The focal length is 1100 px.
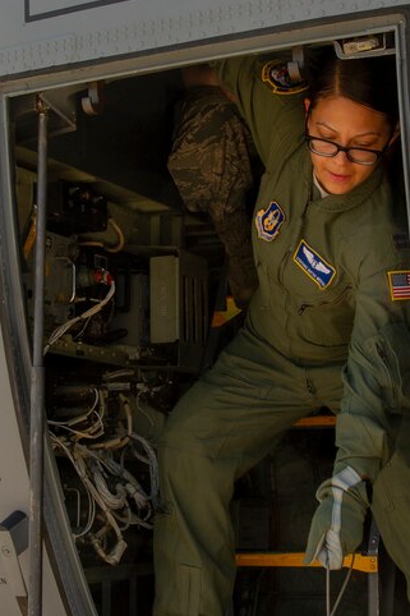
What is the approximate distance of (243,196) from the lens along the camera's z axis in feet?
12.5

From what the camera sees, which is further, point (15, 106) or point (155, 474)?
point (155, 474)

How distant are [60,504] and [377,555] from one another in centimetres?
105

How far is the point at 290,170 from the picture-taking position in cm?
324

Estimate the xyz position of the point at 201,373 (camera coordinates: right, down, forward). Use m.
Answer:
(-0.01, 0.25, 4.26)

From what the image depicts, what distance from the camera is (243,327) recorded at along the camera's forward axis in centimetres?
376

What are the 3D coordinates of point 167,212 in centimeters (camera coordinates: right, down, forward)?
(-14, -37, 423)

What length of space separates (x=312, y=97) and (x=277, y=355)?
0.89m

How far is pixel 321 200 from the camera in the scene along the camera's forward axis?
3.11m

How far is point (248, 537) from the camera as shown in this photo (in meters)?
4.10

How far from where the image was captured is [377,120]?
302 centimetres

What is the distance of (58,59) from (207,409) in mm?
1237

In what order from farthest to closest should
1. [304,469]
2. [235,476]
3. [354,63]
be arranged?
[304,469], [235,476], [354,63]

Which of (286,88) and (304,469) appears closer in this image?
(286,88)

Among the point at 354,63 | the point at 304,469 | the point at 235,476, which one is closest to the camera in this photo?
the point at 354,63

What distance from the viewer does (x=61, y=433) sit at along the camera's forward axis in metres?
3.56

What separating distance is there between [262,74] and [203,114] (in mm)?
431

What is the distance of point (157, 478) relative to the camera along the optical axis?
3.70 meters

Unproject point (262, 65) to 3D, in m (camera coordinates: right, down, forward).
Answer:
(0.17, -0.73, 3.33)

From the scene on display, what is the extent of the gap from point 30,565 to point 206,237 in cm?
189

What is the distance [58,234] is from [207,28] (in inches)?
46.1

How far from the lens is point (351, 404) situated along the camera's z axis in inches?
109

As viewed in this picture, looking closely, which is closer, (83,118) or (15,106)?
(15,106)
